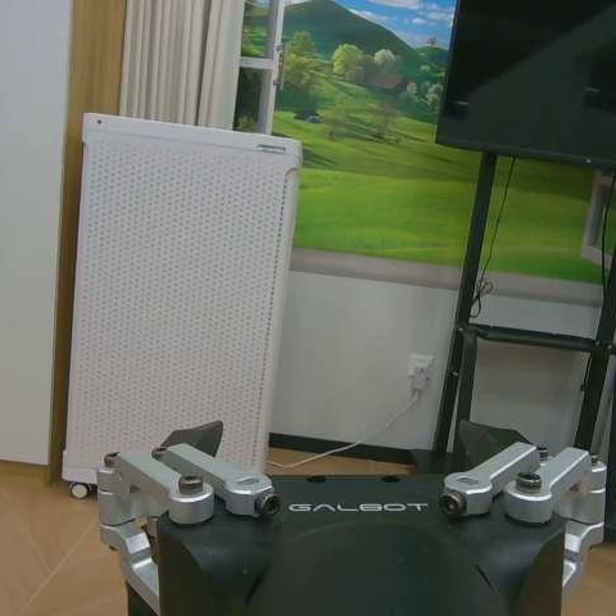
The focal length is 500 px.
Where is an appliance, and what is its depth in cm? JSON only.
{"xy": [180, 302], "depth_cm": 132.4}
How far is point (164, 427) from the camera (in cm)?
137.5
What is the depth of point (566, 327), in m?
1.855
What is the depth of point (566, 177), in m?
1.769
